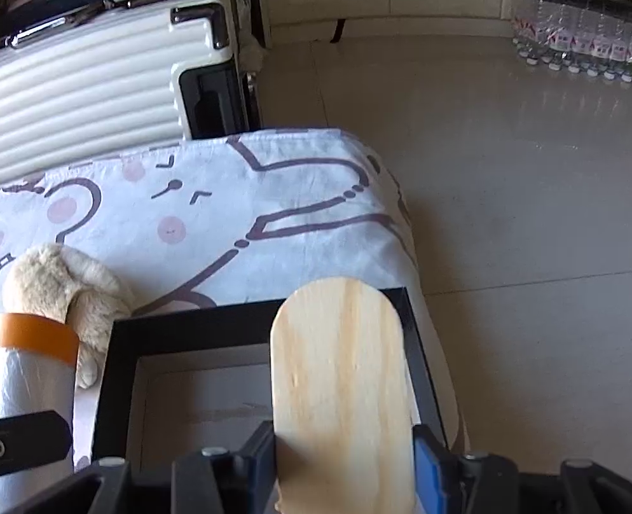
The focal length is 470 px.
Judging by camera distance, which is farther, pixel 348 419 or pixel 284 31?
pixel 284 31

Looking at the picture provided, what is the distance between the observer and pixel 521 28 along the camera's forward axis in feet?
3.828

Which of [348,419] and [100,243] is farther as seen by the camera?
[100,243]

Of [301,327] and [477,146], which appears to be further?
[477,146]

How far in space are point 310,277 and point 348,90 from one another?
792mm

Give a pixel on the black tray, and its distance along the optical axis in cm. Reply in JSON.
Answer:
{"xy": [110, 385], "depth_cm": 27.6}

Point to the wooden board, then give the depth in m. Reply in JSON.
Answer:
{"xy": [341, 422], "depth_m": 0.127}

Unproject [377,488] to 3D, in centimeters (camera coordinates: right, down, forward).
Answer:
(1.7, 6.4, 11.9)

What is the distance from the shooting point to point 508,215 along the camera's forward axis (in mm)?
720

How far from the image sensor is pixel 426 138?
0.896 m

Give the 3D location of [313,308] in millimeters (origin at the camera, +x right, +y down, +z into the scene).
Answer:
(-1, 15, 141)

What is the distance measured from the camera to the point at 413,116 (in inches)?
37.97

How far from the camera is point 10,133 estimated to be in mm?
538

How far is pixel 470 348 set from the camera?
54.9 cm

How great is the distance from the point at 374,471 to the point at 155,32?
0.531 metres

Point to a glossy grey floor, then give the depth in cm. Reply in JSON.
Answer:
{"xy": [594, 232], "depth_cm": 68.4}

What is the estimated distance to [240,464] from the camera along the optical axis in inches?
3.88

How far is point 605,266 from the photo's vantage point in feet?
2.065

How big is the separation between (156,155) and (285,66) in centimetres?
76.7

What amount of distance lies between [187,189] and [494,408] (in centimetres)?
42.7
